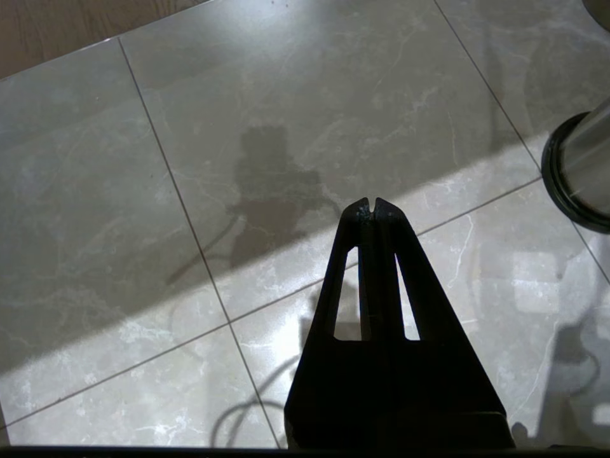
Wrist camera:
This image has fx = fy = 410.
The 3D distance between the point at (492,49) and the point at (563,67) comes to 5.6 inches.
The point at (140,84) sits 32.6 inches from the camera.
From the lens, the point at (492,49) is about 31.8 inches away.
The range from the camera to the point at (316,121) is 30.9 inches.
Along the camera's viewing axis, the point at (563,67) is 31.0 inches out.
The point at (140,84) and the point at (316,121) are 13.8 inches apart.
